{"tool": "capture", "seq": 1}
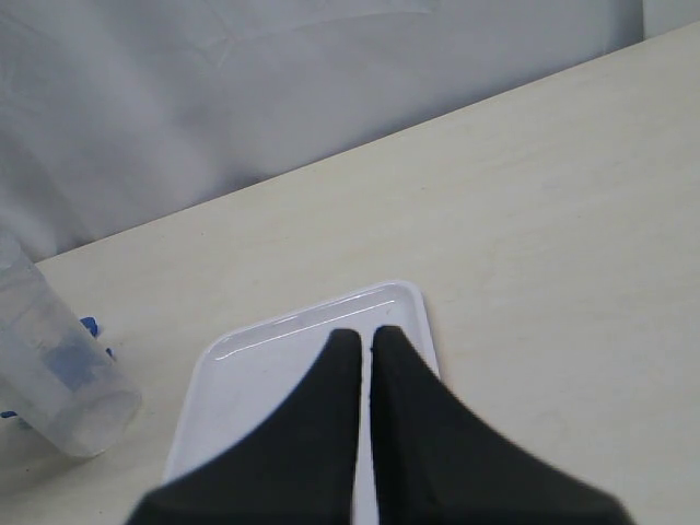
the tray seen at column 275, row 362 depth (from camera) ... 42.7 cm
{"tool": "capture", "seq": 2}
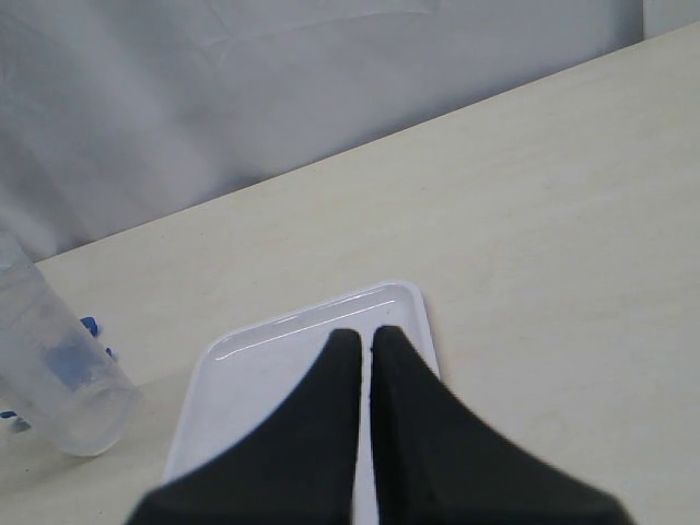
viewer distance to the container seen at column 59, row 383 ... 39.2 cm
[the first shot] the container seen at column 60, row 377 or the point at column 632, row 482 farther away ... The container seen at column 60, row 377
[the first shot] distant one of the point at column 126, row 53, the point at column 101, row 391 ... The point at column 126, row 53
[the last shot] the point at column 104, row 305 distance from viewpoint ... 61.5 cm
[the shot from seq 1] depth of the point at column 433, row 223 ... 50.0 cm
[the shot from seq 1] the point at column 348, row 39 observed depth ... 64.6 cm
